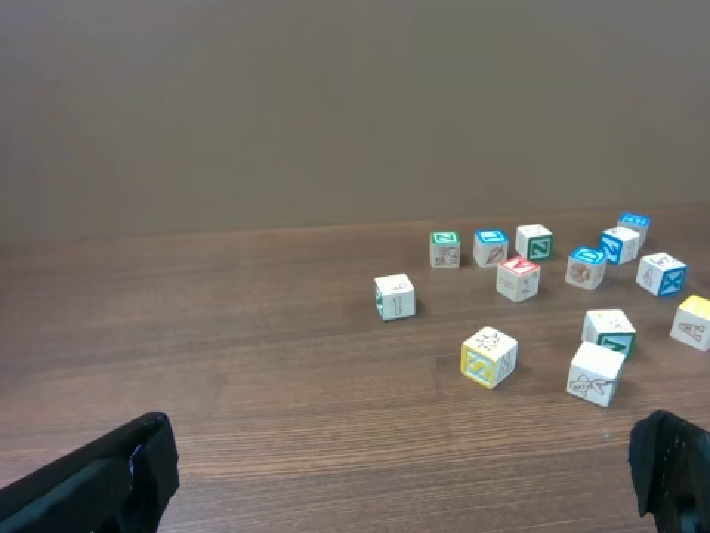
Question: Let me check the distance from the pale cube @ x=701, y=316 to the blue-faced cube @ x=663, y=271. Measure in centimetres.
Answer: approx. 7.7 cm

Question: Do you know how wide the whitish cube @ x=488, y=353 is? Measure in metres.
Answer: approx. 0.042 m

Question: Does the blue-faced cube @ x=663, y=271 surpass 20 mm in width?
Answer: yes

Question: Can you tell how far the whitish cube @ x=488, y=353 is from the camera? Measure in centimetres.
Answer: approx. 34.8 cm

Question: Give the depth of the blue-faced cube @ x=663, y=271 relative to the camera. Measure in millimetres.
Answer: approx. 448 mm

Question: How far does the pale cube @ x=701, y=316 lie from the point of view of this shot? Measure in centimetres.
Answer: approx. 38.0 cm

